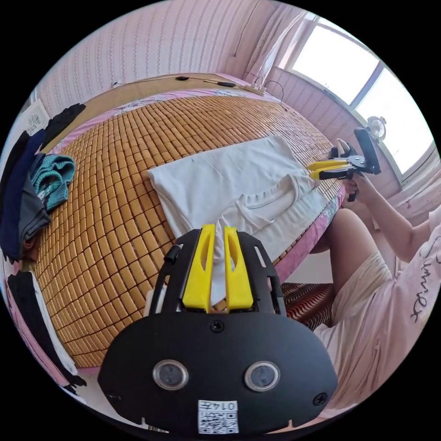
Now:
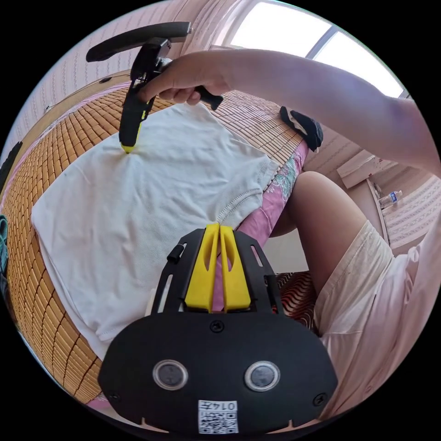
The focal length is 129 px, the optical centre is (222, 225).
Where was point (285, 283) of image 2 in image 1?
[310, 290]
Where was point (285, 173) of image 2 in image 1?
[330, 206]
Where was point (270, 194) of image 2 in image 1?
[320, 218]
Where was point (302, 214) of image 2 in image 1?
[335, 238]
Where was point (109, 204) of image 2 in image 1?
[237, 197]
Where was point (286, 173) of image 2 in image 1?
[331, 207]
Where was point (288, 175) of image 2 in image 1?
[331, 208]
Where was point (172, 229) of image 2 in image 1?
[274, 224]
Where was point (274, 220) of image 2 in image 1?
[319, 236]
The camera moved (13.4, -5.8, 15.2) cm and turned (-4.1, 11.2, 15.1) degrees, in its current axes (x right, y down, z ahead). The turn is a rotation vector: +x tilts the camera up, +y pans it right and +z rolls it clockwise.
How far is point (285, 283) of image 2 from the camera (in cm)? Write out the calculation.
In image 1: (310, 290)
Lens distortion: too large to triangulate
Depth ≈ 39.1 cm
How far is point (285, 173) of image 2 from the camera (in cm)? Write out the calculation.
In image 1: (330, 206)
Lens distortion: too large to triangulate
Depth ≈ 33.1 cm
